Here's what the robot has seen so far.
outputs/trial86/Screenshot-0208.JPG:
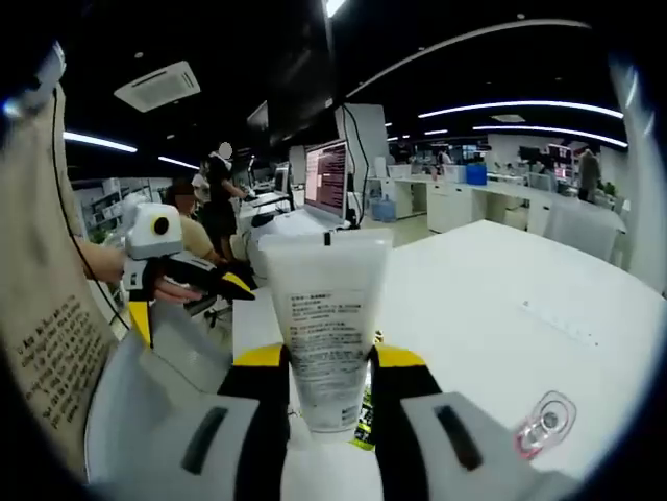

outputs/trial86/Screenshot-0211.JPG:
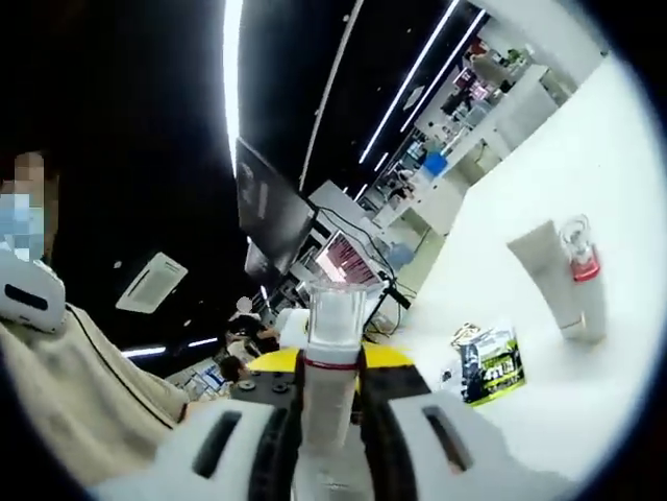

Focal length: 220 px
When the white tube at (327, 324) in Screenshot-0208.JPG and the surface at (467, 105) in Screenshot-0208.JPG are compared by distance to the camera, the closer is the white tube at (327, 324) in Screenshot-0208.JPG.
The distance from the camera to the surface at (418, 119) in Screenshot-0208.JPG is 4.43 m.
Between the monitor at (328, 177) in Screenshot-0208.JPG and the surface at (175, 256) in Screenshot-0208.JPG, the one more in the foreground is the surface at (175, 256) in Screenshot-0208.JPG.
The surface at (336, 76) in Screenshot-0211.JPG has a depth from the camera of 2.38 m.
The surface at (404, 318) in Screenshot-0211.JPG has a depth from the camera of 0.68 m.
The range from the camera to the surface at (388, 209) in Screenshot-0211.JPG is 3.87 m.
